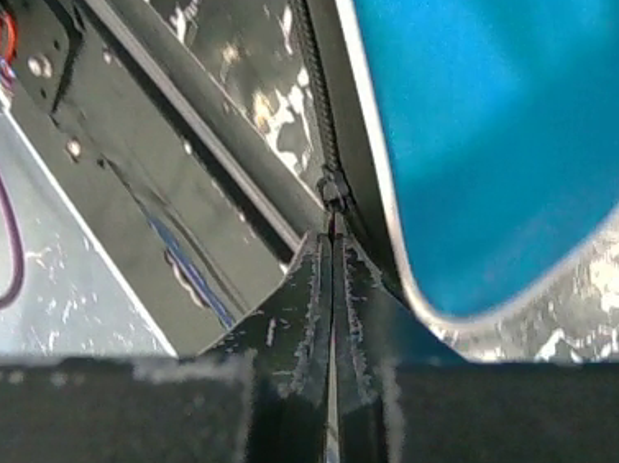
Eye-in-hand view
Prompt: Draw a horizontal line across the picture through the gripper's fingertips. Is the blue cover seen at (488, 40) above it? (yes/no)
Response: Yes.

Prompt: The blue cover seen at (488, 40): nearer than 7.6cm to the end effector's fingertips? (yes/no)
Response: Yes.

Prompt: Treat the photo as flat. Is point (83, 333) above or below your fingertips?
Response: Below.

